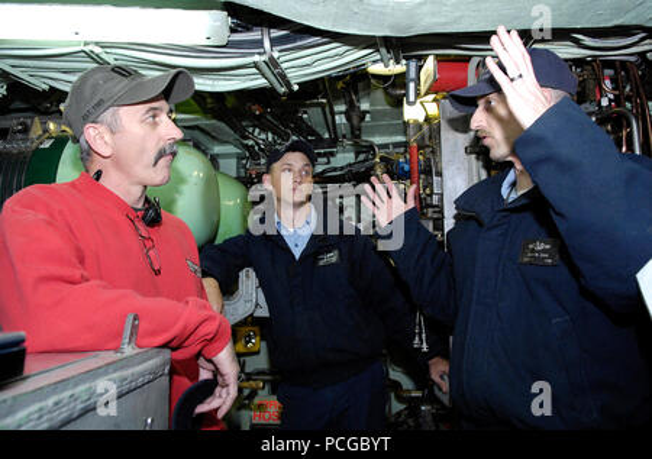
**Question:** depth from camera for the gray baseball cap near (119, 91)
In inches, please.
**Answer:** approx. 33 in

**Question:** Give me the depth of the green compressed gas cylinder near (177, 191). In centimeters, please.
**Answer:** approx. 133 cm

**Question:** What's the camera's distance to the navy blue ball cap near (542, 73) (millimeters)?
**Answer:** approx. 795 mm

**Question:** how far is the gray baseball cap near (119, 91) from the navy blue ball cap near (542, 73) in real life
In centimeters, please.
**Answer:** approx. 82 cm

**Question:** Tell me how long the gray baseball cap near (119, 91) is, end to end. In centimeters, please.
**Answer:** approx. 26 cm

